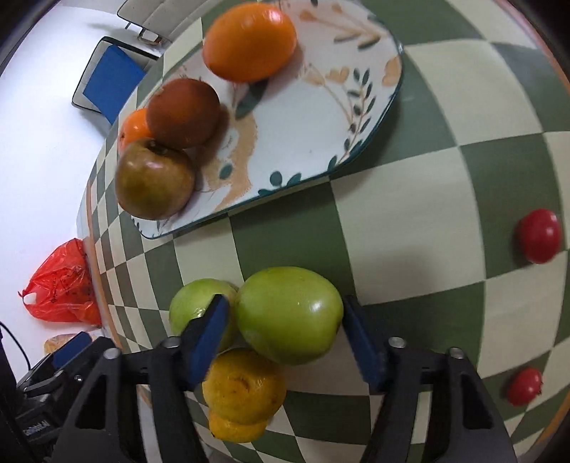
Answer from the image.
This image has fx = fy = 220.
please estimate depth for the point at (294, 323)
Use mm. About 92 mm
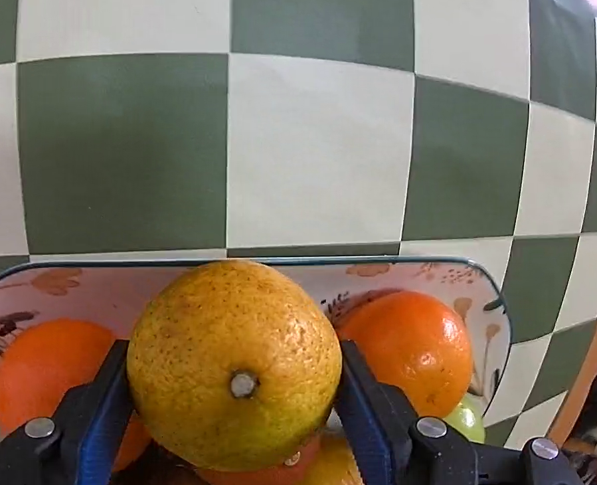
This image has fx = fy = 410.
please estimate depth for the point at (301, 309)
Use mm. About 102 mm
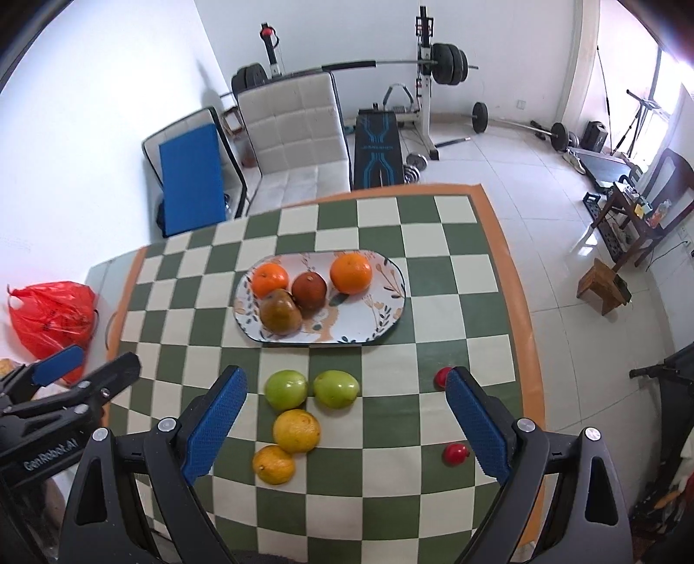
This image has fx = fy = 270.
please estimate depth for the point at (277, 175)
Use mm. About 1082 mm
